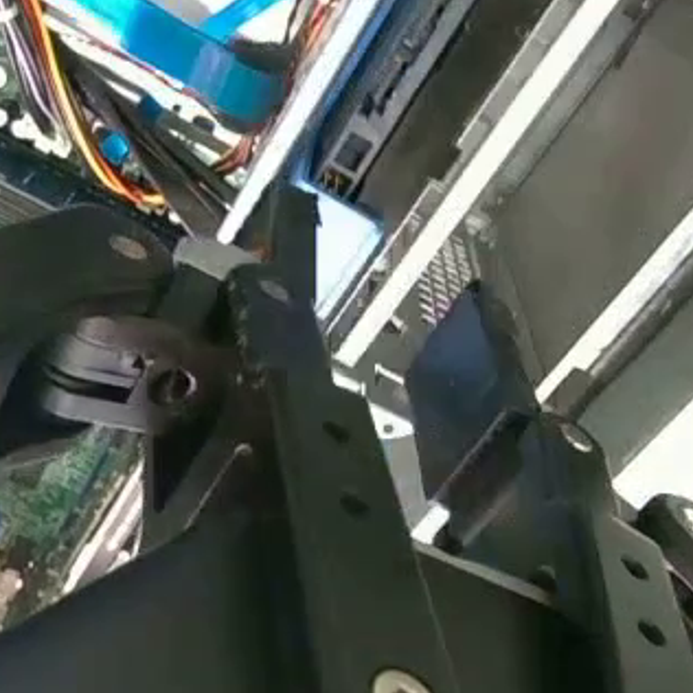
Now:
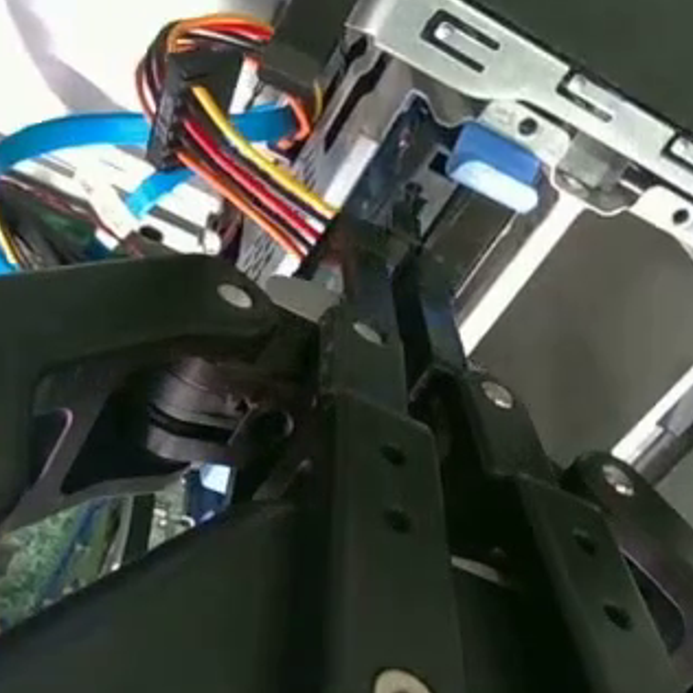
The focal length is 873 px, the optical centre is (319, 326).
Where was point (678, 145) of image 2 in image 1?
out of view
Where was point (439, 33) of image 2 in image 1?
out of view
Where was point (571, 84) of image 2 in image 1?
out of view
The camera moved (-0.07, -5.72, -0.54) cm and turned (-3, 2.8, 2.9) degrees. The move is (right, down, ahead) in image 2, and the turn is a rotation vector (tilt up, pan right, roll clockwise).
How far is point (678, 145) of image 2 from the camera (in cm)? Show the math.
Same point in image 1: out of view, so can't triangulate
Depth ≈ 14.4 cm
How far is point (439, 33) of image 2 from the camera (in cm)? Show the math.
Same point in image 1: out of view, so can't triangulate
Depth ≈ 13.3 cm
